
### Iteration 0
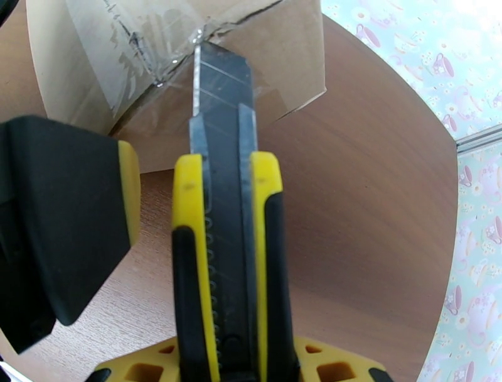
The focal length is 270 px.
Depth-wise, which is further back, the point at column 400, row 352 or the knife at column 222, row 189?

The point at column 400, row 352.


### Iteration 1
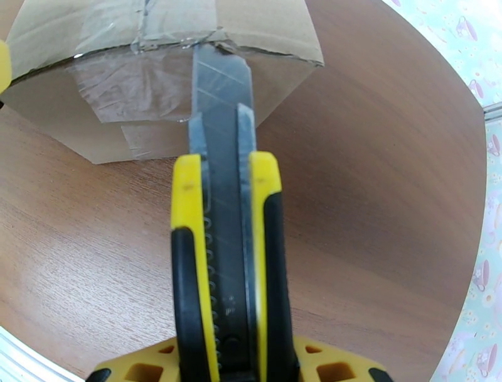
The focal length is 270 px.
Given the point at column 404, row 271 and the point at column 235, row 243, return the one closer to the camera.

The point at column 235, row 243.

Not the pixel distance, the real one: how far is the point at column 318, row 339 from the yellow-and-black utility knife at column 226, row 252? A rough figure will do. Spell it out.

Two hundred thirty-nine millimetres.

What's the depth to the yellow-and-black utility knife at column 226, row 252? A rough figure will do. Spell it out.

Sixty-eight millimetres.


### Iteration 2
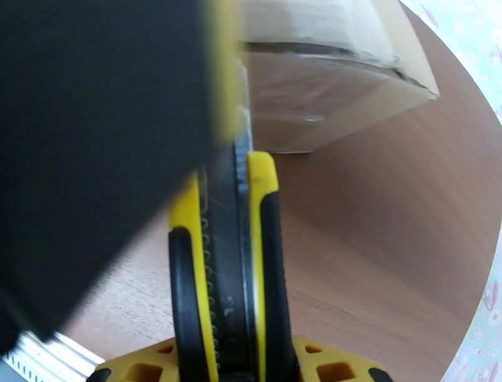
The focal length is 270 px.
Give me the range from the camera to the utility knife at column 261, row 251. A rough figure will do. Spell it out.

Sixty-five millimetres.

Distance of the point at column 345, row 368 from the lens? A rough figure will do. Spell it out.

Sixty millimetres.

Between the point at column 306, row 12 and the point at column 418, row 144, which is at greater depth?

The point at column 418, row 144.

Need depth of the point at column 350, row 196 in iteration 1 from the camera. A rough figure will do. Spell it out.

Two hundred sixty-one millimetres.

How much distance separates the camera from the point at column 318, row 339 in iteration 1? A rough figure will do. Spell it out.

Two hundred fifty-one millimetres.

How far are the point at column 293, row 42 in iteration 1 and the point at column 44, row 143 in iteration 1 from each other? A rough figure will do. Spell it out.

Two hundred forty-five millimetres.

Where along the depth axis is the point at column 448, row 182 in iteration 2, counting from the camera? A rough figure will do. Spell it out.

Two hundred eighty-five millimetres.

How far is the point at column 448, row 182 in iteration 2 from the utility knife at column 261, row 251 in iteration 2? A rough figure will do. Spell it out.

Three hundred sixty-nine millimetres.

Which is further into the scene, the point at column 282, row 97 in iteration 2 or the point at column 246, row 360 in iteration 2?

The point at column 282, row 97 in iteration 2.

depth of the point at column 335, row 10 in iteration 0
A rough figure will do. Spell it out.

Three hundred eighty-three millimetres.

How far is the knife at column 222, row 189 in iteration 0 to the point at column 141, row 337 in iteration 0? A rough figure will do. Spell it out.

Two hundred fifteen millimetres.

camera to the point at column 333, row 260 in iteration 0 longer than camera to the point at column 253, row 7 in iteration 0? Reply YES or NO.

YES.

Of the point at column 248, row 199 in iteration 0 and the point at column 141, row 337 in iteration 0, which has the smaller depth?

The point at column 248, row 199 in iteration 0.

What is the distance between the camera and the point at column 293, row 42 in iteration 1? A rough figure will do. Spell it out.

Seventy-four millimetres.

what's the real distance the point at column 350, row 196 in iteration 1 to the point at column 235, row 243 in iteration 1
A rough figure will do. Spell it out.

Two hundred twenty-six millimetres.

